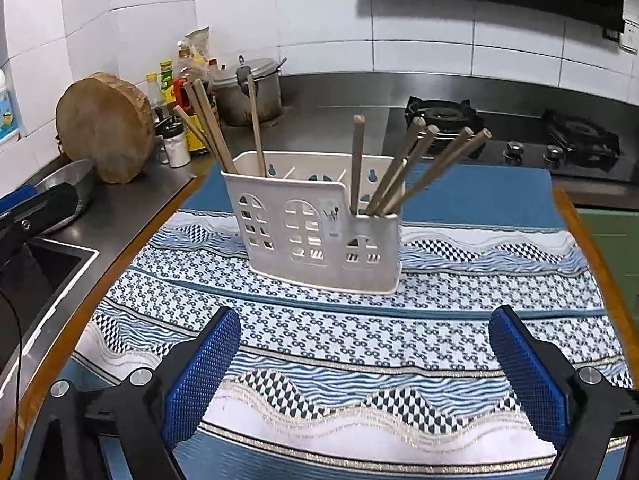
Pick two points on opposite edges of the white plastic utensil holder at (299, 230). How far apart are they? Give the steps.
True size ≈ 15.5 cm
Edge pixels: (309, 285), (314, 153)
Size in pixels = √((314 - 309)² + (285 - 153)²) = 132 px
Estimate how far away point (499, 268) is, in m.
0.390
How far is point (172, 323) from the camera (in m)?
0.337
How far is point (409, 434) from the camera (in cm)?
23.7
